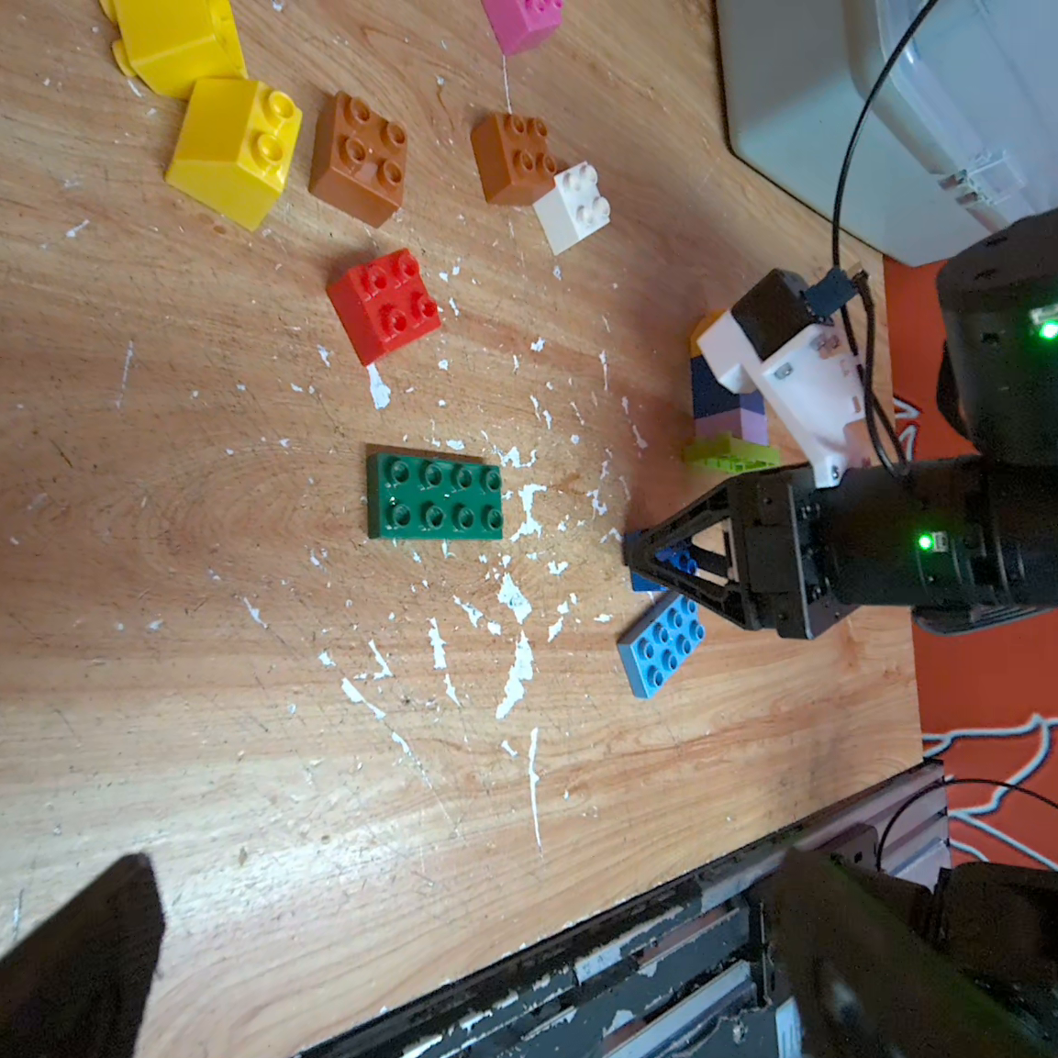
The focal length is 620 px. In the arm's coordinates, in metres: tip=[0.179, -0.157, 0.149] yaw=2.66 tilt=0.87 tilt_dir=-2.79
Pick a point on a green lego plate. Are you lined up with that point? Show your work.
Green lego plate: at (429, 498)
Spot straight below the gripper: (197, 743)
Offset right in the image ≈ 0.085 m
Offset up in the image ≈ 0.084 m
Image right, in the arm's axes = (cos(yaw), sin(yaw)) = (cos(2.66), sin(2.66)) = (-0.886, 0.463)
Image up, in the arm's axes = (-sin(yaw), cos(yaw)) = (-0.463, -0.886)
Move = offset right · image right + offset up · image up = 0.085 · (-0.886, 0.463) + 0.084 · (-0.463, -0.886) = (-0.114, -0.035) m
Target = tip + move = (0.179, -0.157) + (-0.114, -0.035) = (0.065, -0.192) m
Length of the move = √((-0.114)² + (-0.035)²) = 0.119 m
Lined up (within 0.02 m)? 0.119 ≥ 0.02, so no
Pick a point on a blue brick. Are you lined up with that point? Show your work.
Blue brick: at (662, 640)
Spot straight below the gripper: (197, 743)
Offset right in the image ≈ 0.243 m
Offset up in the image ≈ 0.027 m
Image right, in the arm's axes = (cos(yaw), sin(yaw)) = (cos(2.66), sin(2.66)) = (-0.886, 0.463)
Image up, in the arm's axes = (-sin(yaw), cos(yaw)) = (-0.463, -0.886)
Move = offset right · image right + offset up · image up = 0.243 · (-0.886, 0.463) + 0.027 · (-0.463, -0.886) = (-0.228, 0.089) m
Target = tip + move = (0.179, -0.157) + (-0.228, 0.089) = (-0.049, -0.068) m
Length of the move = √((-0.228)² + 0.089²) = 0.245 m
Lined up (within 0.02 m)? 0.245 ≥ 0.02, so no
